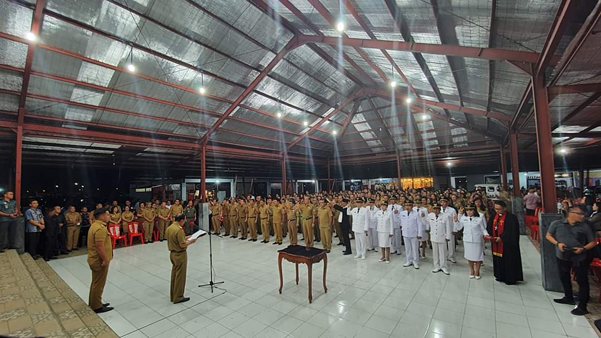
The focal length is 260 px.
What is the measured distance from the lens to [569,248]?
3668mm

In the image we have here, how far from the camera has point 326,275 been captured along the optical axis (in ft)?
18.0

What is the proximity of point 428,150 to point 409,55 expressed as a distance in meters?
12.4

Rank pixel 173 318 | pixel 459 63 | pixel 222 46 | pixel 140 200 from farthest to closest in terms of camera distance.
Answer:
pixel 140 200, pixel 222 46, pixel 459 63, pixel 173 318

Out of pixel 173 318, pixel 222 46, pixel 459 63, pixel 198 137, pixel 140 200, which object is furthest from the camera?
pixel 140 200

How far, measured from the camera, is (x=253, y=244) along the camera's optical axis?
359 inches

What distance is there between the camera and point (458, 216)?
5.77 meters

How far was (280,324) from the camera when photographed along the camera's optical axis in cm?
362

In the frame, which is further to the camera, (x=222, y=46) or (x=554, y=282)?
(x=222, y=46)

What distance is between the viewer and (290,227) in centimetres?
836

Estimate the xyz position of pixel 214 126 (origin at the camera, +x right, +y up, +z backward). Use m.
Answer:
(-3.96, 1.95, -11.76)

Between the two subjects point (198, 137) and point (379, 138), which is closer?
point (198, 137)

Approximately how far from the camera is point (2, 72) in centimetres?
666

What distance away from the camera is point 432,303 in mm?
4066

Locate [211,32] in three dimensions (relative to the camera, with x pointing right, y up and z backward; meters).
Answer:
(-2.77, 4.25, -7.92)

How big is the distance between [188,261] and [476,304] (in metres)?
6.62

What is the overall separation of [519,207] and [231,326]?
10834 mm

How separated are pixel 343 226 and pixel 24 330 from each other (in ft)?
20.0

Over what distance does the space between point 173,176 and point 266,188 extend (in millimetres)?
8445

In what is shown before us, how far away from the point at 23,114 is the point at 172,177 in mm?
11415

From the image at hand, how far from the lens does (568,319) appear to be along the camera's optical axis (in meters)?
3.45

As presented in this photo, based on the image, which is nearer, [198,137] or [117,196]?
[198,137]

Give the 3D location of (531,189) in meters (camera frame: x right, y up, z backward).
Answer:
(8.82, -0.79, -9.73)
